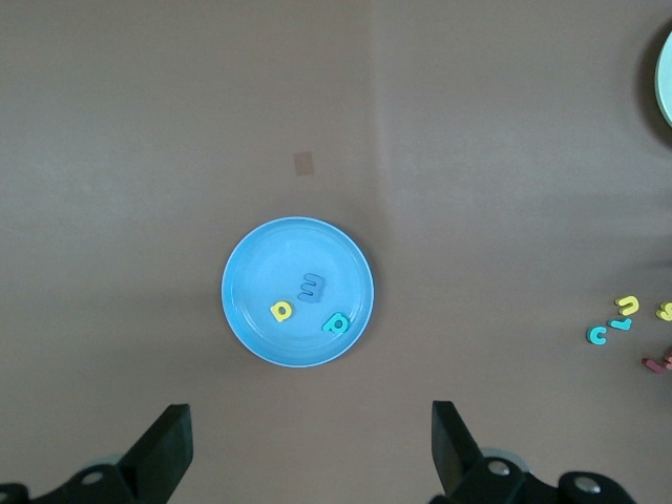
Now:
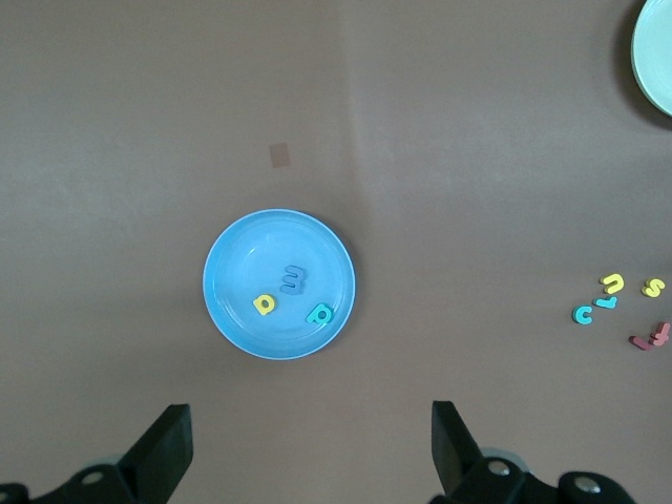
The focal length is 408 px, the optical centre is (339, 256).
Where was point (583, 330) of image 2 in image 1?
[596, 350]
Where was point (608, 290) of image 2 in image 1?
[623, 311]
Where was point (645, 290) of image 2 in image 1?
[659, 313]
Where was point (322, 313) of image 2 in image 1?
[339, 322]
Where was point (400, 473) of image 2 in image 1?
[408, 485]
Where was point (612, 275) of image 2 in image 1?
[628, 297]
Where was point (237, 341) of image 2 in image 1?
[253, 347]
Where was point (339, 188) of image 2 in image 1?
[361, 199]
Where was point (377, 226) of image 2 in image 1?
[397, 238]
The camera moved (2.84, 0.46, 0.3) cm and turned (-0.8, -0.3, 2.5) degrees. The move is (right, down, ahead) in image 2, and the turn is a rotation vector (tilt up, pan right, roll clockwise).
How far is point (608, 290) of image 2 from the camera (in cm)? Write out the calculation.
Same point in image 1: (623, 311)
Lens distortion: small
Without the rotation = (623, 311) rotated by (0.8, 0.3, -2.5) degrees = (628, 293)
Shift in x = 628 - 608 = 20 px
Pixels from centre = 628 - 339 = 289 px
Depth = (focal length · move right - pixels from centre · move ahead) / shift = (408 · 2.84 - 289 · 0.3) / 20 = (1158.72 - 86.7) / 20 = 1072.02 / 20 = 53.6 cm
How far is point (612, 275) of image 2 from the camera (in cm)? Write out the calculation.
Same point in image 1: (628, 297)
Lens distortion: small
Without the rotation = (628, 297) rotated by (0.8, 0.3, -2.5) degrees = (632, 279)
Shift in x = 632 - 612 = 20 px
Pixels from centre = 632 - 339 = 293 px
Depth = (focal length · move right - pixels from centre · move ahead) / shift = (408 · 2.84 - 293 · 0.3) / 20 = (1158.72 - 87.9) / 20 = 1070.82 / 20 = 53.5 cm
